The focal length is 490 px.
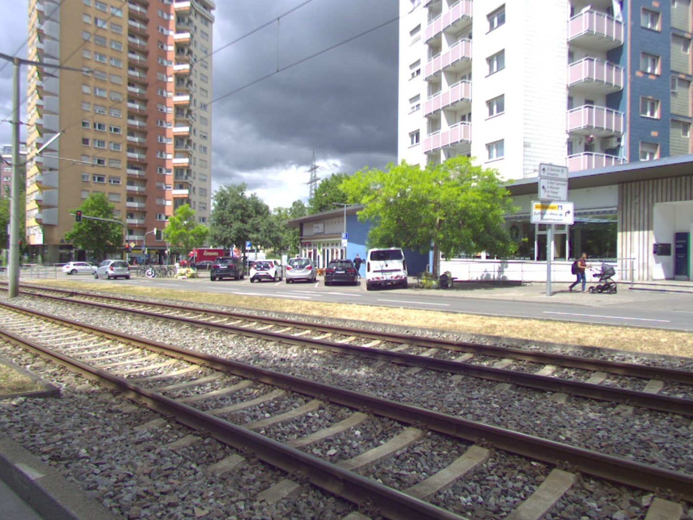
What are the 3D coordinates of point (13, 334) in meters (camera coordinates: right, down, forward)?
(-6.29, 1.37, 8.99)

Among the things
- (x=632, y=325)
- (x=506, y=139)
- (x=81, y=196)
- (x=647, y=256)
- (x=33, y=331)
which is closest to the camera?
(x=632, y=325)

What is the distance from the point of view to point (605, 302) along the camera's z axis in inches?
629

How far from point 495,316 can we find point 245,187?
1657 inches

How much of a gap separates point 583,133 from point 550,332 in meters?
26.7

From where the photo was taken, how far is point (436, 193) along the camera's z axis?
2112 centimetres

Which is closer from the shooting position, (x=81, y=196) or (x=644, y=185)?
(x=644, y=185)

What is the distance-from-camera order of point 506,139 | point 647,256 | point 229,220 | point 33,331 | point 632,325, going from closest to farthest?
point 632,325 → point 33,331 → point 647,256 → point 506,139 → point 229,220

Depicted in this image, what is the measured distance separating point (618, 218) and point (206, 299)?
21.4 metres

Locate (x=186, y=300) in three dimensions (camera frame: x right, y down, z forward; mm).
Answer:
(-5411, 1303, 16209)

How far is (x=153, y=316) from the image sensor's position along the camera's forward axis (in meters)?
12.7

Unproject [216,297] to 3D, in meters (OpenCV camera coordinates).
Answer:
(-4.63, 1.28, 17.19)

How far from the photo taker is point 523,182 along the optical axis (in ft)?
79.4

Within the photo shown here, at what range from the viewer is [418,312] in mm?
12045

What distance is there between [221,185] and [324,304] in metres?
38.3

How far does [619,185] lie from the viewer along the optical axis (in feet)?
70.5

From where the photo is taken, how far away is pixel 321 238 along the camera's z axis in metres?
49.5

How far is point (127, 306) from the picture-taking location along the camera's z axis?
1607cm

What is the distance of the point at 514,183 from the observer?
970 inches

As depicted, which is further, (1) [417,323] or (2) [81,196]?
(2) [81,196]

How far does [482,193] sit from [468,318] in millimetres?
11536

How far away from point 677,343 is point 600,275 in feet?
39.9

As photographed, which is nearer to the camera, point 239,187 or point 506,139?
point 506,139
